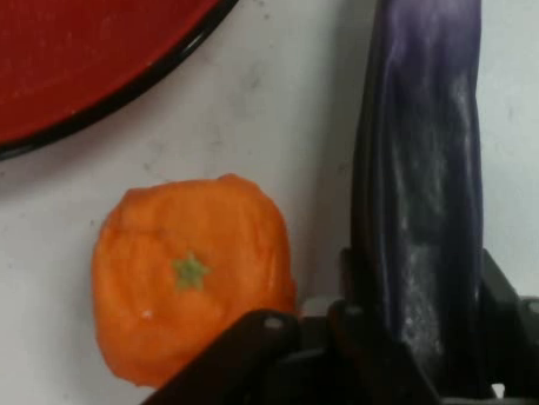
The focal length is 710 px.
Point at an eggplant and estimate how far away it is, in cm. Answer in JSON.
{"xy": [411, 269], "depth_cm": 15.5}
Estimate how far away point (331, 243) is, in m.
0.226
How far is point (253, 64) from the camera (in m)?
0.234
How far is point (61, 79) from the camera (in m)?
0.223
